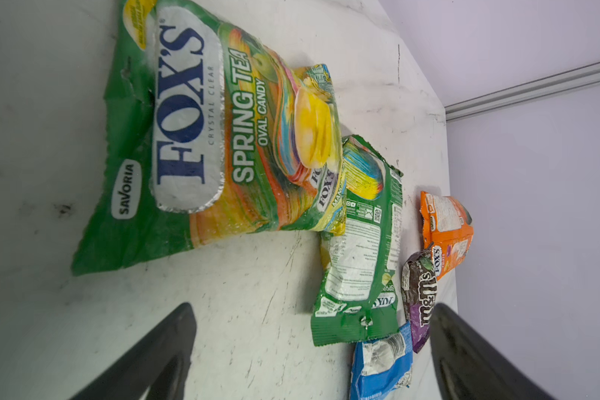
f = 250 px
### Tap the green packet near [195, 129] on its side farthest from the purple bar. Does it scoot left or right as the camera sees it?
right

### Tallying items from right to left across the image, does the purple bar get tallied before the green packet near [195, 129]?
yes

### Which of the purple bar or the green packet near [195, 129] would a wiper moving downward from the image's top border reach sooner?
the green packet

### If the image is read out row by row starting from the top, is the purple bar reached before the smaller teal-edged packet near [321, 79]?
no

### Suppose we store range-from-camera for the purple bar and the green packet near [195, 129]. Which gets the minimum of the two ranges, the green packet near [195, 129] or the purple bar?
the green packet

